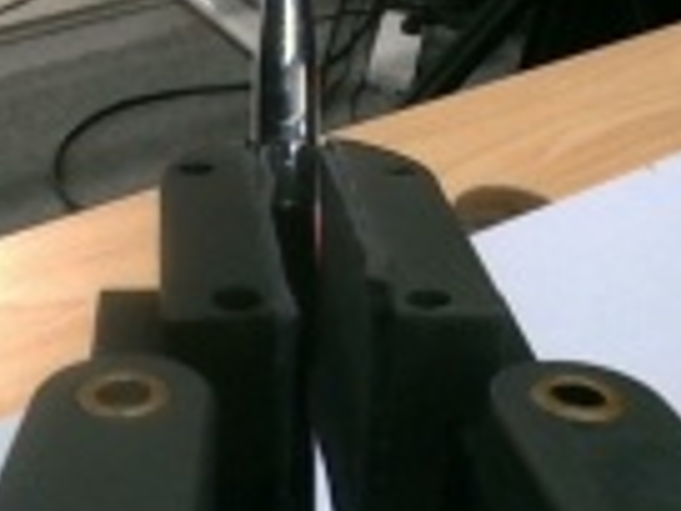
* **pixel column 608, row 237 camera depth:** 0.414 m
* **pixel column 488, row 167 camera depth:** 0.477 m
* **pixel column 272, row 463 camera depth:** 0.089 m
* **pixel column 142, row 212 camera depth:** 0.424 m
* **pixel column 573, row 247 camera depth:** 0.408 m
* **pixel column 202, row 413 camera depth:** 0.076 m
